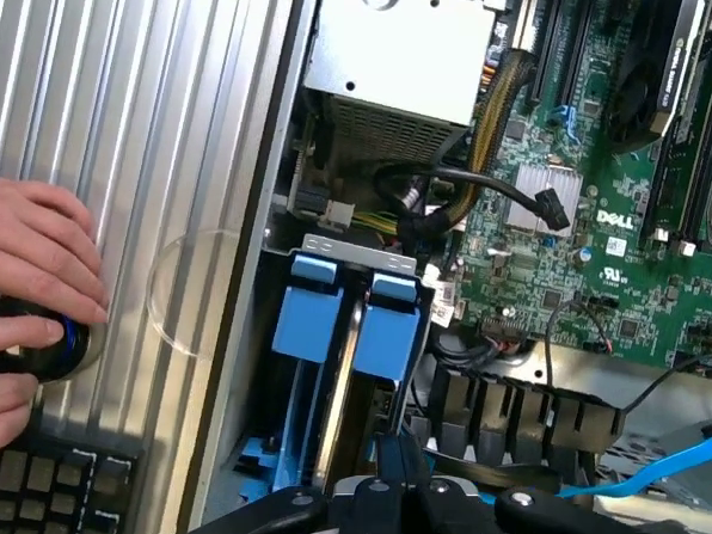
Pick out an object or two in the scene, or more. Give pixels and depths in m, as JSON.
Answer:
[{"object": "disk", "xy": [385, 337], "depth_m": 0.185}, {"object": "keyboard", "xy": [51, 492], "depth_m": 0.312}]

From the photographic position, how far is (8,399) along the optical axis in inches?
10.79

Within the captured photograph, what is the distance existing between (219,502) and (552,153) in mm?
293

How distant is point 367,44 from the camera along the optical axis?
0.172 m

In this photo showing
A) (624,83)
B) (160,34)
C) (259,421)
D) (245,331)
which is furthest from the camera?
(160,34)

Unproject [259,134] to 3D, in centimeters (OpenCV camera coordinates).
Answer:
(-7.0, -9.7, 34.4)

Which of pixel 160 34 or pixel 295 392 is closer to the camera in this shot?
pixel 295 392

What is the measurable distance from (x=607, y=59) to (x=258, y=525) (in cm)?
35.9

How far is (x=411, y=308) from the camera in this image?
0.191 meters

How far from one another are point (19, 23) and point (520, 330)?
0.415 metres

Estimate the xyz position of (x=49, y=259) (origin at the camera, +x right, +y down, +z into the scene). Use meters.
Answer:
(-0.185, -0.004, 0.284)

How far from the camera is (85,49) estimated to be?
13.34 inches

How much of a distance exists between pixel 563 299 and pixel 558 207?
0.282 ft

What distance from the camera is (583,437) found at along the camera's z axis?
0.826ft

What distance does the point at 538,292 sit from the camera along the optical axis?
1.070 ft

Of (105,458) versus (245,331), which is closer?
(245,331)

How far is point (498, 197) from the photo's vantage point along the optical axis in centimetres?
32.4

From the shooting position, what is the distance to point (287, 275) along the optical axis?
18.6cm
